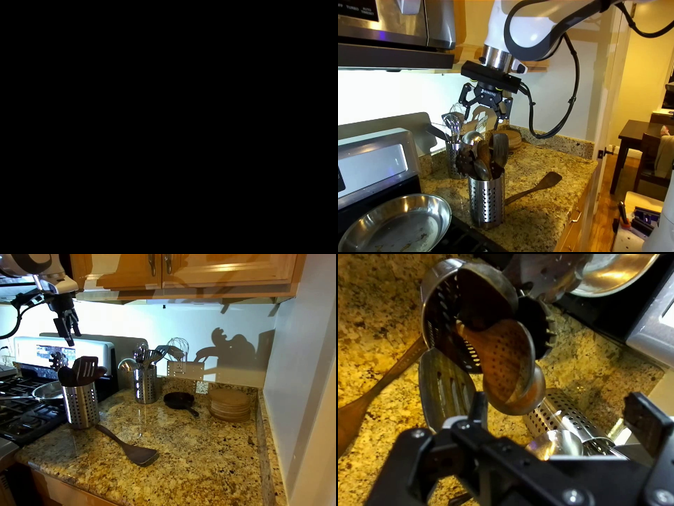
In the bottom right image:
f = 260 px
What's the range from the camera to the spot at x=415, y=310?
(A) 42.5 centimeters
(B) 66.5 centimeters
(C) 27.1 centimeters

A

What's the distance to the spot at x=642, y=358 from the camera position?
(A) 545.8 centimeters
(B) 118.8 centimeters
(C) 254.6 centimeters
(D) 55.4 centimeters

D

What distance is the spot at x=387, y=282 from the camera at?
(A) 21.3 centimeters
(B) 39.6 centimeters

B

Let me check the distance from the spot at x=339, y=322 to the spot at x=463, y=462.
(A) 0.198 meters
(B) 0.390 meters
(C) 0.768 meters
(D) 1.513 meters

B

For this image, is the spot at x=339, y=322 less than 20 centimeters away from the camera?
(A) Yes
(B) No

B

